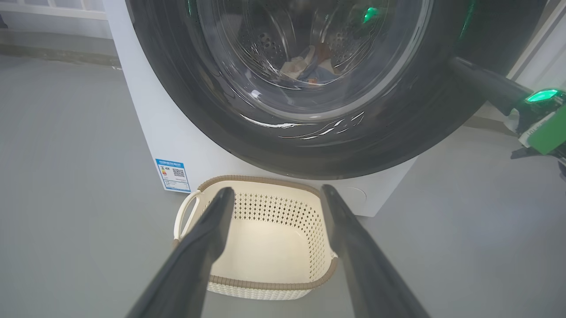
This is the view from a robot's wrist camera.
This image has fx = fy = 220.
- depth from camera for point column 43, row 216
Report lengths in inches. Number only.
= 18.1
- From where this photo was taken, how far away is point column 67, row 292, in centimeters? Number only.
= 37.8
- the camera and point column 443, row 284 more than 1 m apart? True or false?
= False.
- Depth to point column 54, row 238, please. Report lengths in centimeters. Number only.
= 43.6
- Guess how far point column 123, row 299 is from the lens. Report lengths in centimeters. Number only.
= 38.5
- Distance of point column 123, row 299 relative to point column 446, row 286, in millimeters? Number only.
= 668
